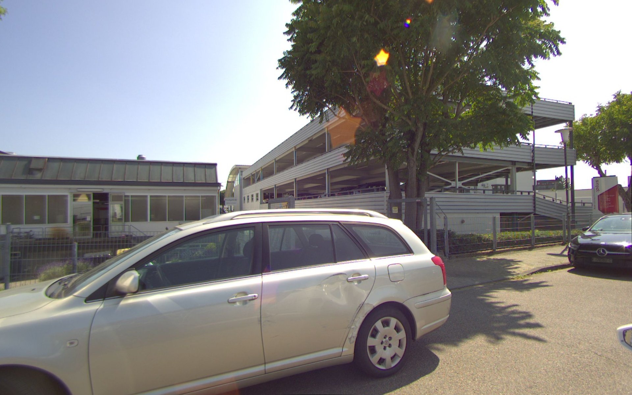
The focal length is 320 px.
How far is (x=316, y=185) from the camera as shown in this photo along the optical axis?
41.4 m

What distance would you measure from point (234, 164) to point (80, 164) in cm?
4519

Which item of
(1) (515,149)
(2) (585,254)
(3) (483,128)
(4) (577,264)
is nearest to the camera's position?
(2) (585,254)

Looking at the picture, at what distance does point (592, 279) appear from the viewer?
6700 millimetres

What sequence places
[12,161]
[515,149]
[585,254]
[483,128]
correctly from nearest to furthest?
1. [585,254]
2. [483,128]
3. [515,149]
4. [12,161]

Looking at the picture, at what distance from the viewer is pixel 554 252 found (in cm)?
1007

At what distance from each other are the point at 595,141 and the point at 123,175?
121 feet

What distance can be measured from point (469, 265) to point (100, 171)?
25957 millimetres

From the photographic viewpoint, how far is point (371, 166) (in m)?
25.2

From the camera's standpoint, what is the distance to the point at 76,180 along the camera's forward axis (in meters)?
23.2

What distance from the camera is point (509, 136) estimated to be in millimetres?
10546

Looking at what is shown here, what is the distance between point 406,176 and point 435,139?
1.81m

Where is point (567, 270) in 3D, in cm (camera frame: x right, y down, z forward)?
(593, 162, 772)

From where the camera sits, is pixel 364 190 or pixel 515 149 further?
pixel 515 149

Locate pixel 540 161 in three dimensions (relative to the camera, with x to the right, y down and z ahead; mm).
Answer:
(15522, -2545, 22615)

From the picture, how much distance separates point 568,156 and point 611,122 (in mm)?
3675

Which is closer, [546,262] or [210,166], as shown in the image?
[546,262]

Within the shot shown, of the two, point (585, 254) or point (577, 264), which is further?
point (577, 264)

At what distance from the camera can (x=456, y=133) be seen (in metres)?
12.1

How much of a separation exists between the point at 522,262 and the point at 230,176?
7411cm

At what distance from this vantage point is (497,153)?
19954 mm

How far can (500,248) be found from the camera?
35.4ft

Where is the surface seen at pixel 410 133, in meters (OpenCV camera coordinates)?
(3.33, -2.30, 11.72)
